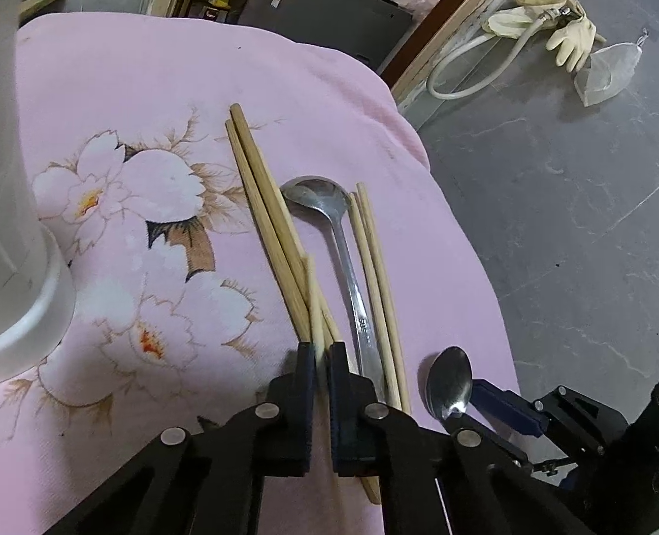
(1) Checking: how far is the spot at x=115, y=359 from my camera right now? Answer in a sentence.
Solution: That's 8.3 centimetres.
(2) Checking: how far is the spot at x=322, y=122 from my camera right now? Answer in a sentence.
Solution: That's 23.1 centimetres.
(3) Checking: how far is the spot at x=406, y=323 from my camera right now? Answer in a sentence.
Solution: That's 16.5 centimetres.
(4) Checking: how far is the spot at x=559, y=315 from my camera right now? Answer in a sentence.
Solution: That's 55.1 centimetres.
